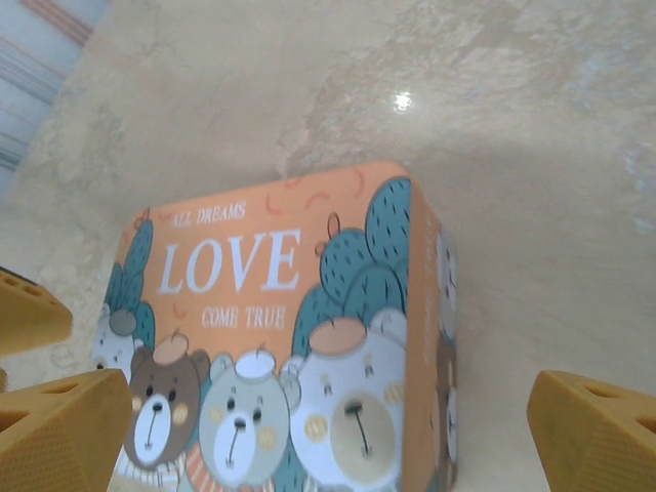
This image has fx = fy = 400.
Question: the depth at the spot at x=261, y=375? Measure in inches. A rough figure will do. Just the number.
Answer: 6

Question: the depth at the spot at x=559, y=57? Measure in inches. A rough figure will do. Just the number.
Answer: 8

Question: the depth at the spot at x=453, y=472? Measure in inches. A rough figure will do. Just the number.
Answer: 6

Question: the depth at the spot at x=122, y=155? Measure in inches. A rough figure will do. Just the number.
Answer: 16

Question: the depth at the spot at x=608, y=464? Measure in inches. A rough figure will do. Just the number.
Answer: 3

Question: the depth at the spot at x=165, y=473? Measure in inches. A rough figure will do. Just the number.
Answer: 6

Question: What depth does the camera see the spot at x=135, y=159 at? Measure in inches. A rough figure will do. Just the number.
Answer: 16

